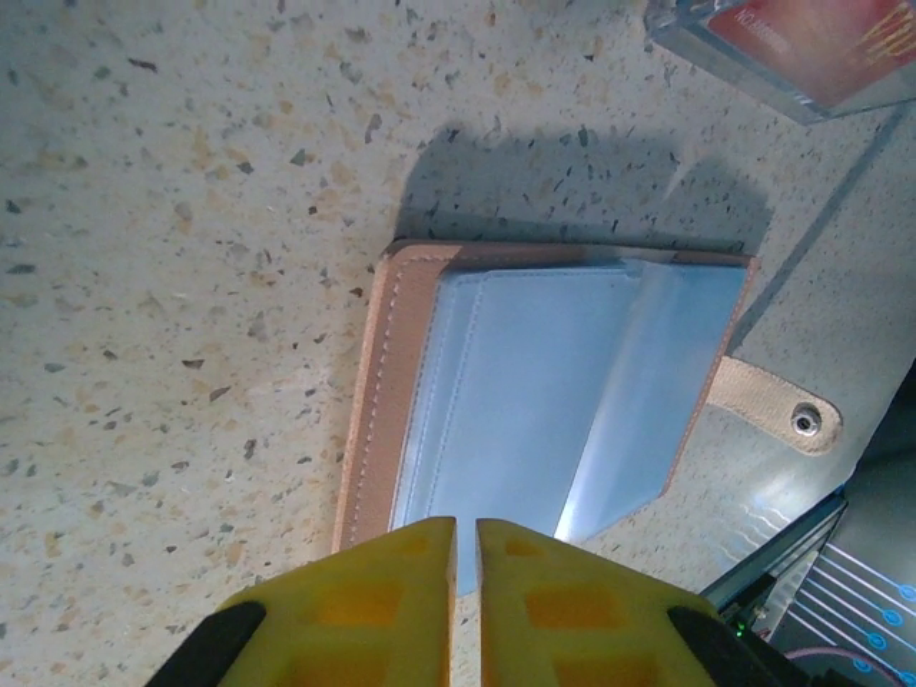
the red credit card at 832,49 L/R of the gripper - right
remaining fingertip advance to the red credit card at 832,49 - 9 cm
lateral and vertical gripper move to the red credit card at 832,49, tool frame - 9 cm right and 8 cm up
